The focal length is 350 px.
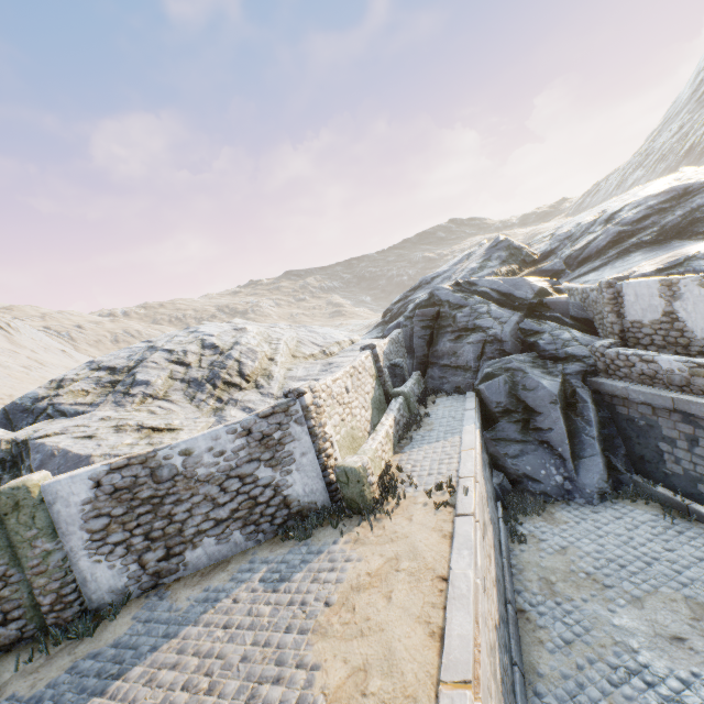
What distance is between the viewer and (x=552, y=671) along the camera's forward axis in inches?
273

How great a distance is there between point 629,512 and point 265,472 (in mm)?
10550

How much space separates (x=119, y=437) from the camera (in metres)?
10.3

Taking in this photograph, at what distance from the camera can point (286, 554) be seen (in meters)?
7.60

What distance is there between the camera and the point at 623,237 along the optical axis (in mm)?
19141

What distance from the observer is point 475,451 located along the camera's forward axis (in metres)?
9.66

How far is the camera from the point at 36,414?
1373cm

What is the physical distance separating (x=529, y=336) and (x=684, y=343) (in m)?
4.77

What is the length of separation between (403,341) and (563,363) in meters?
8.17

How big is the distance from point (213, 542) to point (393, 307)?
2272cm

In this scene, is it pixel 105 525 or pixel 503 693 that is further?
pixel 105 525

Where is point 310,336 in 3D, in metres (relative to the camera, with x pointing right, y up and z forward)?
(-2.76, 1.07, 23.55)

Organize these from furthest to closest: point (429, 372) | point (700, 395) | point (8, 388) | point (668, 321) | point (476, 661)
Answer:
point (8, 388)
point (429, 372)
point (668, 321)
point (700, 395)
point (476, 661)

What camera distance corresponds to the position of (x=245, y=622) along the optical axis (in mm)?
6082

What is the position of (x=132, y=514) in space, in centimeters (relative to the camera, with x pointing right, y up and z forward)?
(-476, -352, 764)

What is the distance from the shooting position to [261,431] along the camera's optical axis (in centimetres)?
827

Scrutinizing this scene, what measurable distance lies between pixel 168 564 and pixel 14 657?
3011 mm

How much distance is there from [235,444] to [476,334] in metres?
10.6

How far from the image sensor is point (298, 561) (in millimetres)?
7262

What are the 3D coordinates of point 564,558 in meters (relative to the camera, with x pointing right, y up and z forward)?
(5.70, -5.53, 9.43)

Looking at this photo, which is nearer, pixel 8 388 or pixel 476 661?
pixel 476 661

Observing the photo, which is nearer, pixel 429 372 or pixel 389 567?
pixel 389 567

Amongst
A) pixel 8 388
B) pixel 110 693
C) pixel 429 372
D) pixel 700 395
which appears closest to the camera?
pixel 110 693
